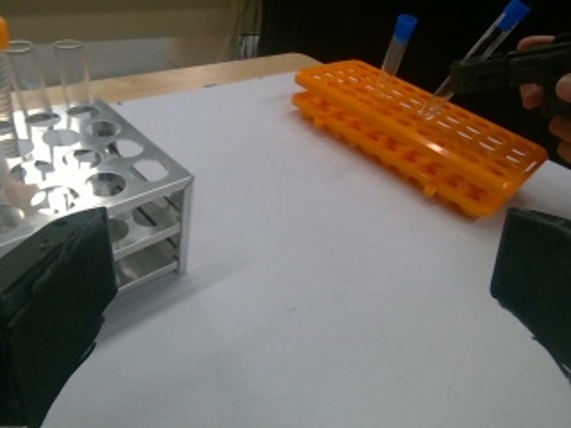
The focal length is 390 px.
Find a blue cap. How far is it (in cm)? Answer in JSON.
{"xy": [405, 22], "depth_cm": 33.5}
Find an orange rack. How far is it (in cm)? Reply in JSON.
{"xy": [468, 161], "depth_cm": 33.3}
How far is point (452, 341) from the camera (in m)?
0.242
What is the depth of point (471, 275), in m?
0.293
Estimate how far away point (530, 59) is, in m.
0.292
